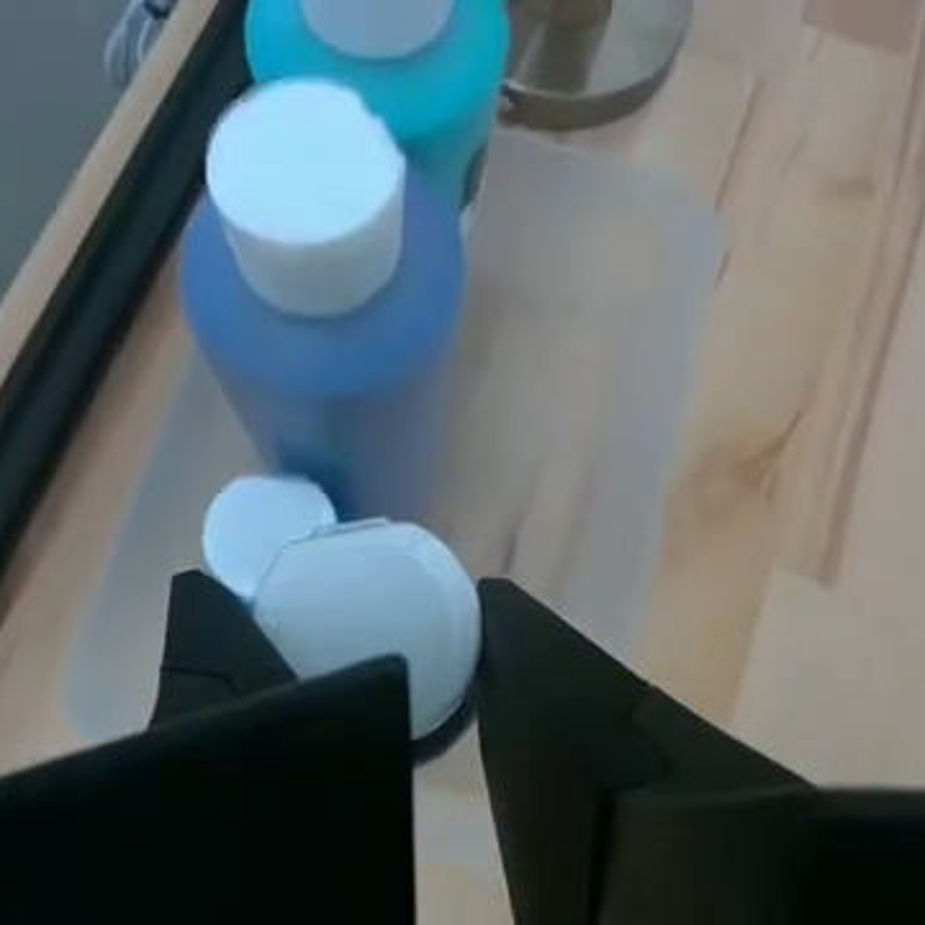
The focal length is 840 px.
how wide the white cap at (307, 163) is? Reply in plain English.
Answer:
Close to 2.5 cm.
